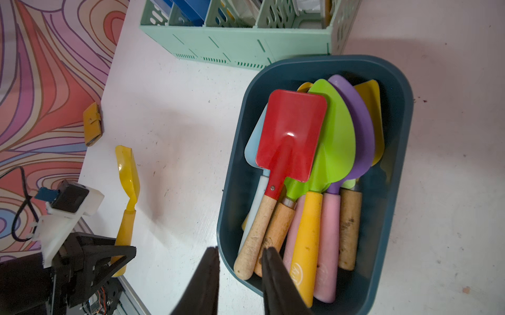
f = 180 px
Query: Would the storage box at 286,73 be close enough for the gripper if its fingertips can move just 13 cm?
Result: no
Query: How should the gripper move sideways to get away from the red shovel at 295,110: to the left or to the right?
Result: left
